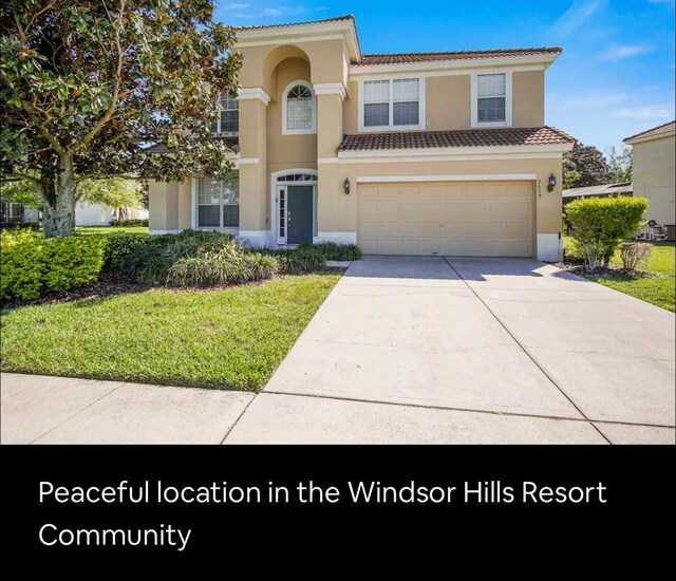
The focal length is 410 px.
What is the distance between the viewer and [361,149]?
12.6 m

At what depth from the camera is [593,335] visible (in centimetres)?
468

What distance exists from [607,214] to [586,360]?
7.01 m

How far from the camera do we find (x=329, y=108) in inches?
509

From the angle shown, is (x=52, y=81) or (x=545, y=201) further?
(x=545, y=201)

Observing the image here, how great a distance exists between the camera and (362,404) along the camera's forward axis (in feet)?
11.1

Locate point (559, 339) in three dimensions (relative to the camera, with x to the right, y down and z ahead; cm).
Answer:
(250, 55, 461)

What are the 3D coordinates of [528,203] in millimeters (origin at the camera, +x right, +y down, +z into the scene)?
(5827, -2663, 12492)

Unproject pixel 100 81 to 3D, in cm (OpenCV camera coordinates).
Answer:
(-404, -355, 696)

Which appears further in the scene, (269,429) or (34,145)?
(34,145)

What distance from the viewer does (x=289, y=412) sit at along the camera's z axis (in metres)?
3.21

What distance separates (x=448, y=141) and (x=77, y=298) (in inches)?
425

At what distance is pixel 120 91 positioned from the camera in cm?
813

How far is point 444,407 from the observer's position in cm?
331

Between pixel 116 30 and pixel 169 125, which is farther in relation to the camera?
pixel 169 125

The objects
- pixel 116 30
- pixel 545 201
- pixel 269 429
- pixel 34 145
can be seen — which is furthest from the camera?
pixel 545 201

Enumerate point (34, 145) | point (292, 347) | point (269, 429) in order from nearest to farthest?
point (269, 429), point (292, 347), point (34, 145)

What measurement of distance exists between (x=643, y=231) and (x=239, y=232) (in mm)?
20290

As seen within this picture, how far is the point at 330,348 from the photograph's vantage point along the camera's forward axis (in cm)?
468

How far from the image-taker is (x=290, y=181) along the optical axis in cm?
1424

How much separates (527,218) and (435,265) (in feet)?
13.3

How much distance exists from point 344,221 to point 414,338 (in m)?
8.51

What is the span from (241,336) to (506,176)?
10.4m
